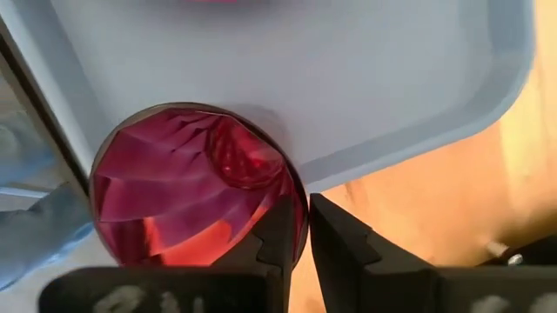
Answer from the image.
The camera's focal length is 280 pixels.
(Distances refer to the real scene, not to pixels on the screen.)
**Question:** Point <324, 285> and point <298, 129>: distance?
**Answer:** 16.6 cm

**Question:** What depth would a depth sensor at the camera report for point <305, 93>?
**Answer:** 23.6 cm

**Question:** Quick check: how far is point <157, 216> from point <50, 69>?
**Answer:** 16.5 cm

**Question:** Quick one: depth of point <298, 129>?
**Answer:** 24.3 cm

